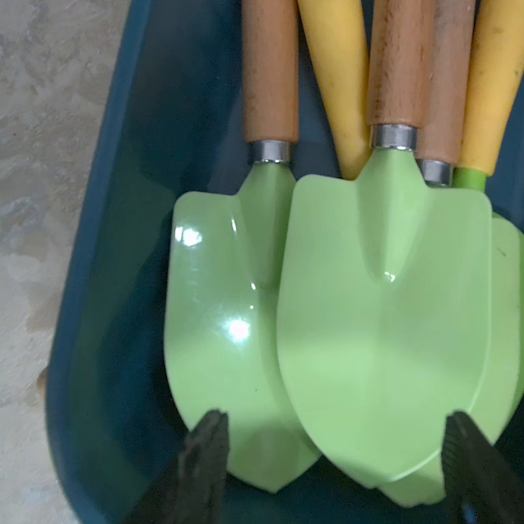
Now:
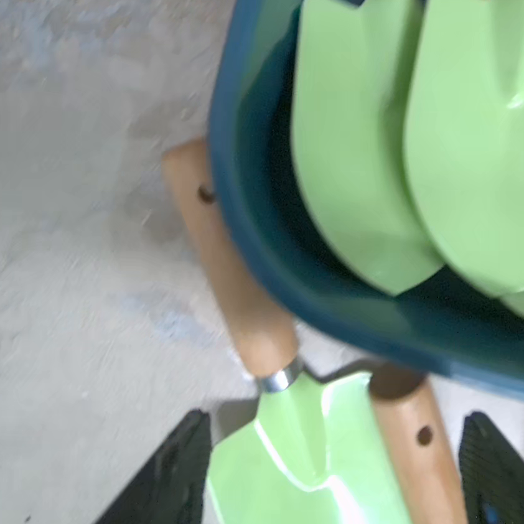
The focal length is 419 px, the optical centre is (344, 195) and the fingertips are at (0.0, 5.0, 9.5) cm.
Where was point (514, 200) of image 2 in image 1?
[386, 380]
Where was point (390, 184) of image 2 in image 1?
[269, 371]
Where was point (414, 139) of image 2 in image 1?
[284, 331]
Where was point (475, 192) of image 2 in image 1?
[347, 378]
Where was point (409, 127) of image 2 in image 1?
[280, 318]
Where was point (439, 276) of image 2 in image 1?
[319, 464]
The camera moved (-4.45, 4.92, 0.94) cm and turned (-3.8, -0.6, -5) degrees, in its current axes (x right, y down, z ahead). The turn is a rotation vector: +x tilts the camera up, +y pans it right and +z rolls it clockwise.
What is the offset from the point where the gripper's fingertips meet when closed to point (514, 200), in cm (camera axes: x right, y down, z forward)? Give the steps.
In image 1: (386, 380)
Lens distortion: small, but non-square pixels can throw off triangulation
Estimated depth: about 13.5 cm
Right of the camera = (x - centre x) * depth / focal length = (514 - 344) * 13.5 / 419 = 5.5 cm
Down from the camera = (y - centre y) * depth / focal length = (200 - 195) * 13.5 / 419 = 0.2 cm
Offset = (right, down, depth) - fingertips = (5.5, 0.2, 13.5) - (0.0, 5.0, 9.5) = (5.5, -4.8, 4.0) cm
Would closing now pinch that exact spot? no
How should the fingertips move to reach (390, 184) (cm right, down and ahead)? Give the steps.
In image 1: (269, 371)
Lens distortion: small, but non-square pixels can throw off triangulation
Estimated depth: about 13.6 cm
Right of the camera = (x - centre x) * depth / focal length = (390 - 344) * 13.6 / 419 = 1.5 cm
Down from the camera = (y - centre y) * depth / focal length = (184 - 195) * 13.6 / 419 = -0.4 cm
Offset = (right, down, depth) - fingertips = (1.5, -0.4, 13.6) - (0.0, 5.0, 9.5) = (1.5, -5.4, 4.1) cm
Would closing now pinch that exact spot? no
